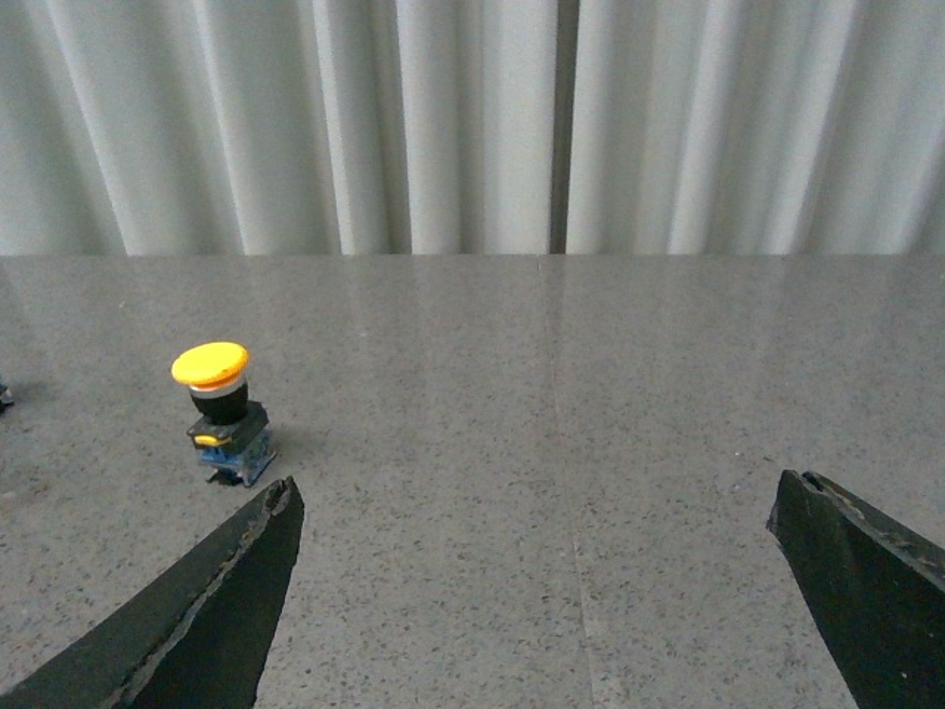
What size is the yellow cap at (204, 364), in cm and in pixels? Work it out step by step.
Real span ≈ 3.8 cm
Edge pixels: (173, 364), (245, 364)
Span in the image = 245 - 173 = 72 px
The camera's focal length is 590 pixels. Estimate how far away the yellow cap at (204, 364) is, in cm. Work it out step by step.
Distance = focal length * real span / span in the image = 590 * 3.8 / 72 = 31.1 cm
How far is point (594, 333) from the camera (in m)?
0.499
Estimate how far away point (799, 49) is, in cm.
58.6
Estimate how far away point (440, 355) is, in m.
0.468
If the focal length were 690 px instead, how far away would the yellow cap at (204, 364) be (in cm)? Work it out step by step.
Distance = focal length * real span / span in the image = 690 * 3.8 / 72 = 36.4 cm
